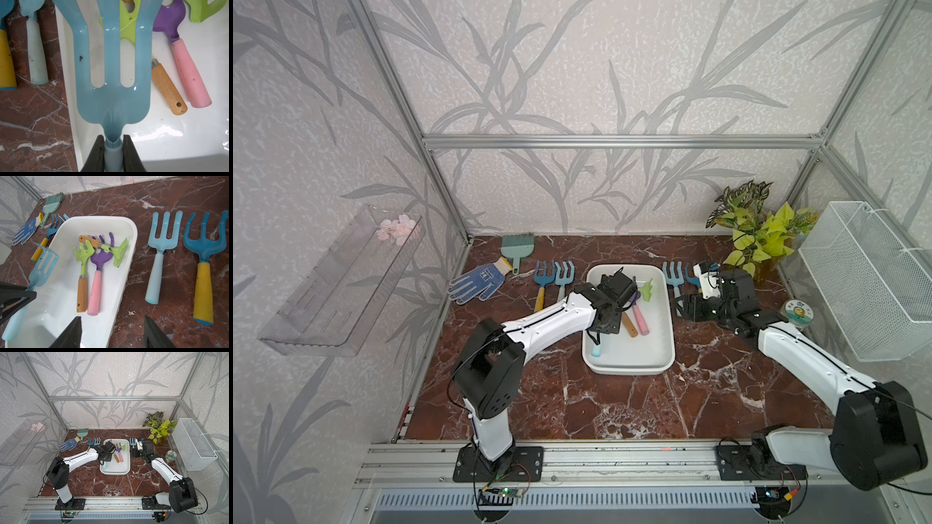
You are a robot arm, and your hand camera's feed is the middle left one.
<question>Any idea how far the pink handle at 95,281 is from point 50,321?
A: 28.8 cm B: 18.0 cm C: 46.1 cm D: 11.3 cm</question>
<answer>B</answer>
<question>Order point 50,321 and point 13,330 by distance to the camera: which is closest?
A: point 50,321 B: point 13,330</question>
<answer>B</answer>
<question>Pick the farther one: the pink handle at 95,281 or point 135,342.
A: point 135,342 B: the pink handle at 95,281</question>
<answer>B</answer>
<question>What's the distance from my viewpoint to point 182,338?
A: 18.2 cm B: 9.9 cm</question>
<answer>A</answer>
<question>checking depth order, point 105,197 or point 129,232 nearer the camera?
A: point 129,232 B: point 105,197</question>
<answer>A</answer>
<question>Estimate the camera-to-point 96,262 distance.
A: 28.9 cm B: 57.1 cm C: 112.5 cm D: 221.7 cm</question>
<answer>A</answer>
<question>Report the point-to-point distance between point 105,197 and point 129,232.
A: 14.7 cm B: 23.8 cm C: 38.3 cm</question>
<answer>B</answer>
